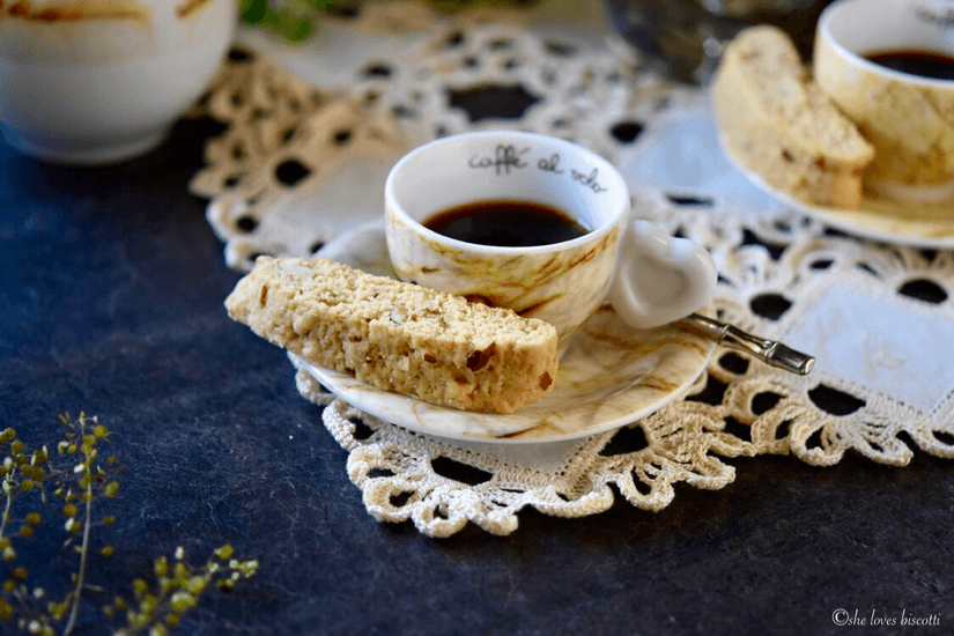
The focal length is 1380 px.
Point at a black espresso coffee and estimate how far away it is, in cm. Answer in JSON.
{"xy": [505, 223], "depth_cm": 36.2}
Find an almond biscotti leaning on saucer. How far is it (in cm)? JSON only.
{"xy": [399, 333], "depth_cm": 32.4}
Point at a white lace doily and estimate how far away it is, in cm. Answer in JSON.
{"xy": [748, 245], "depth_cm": 41.7}
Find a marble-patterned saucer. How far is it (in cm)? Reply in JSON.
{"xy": [583, 378], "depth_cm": 35.2}
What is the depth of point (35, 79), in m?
0.403
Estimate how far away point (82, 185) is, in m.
0.434
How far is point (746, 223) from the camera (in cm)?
42.4
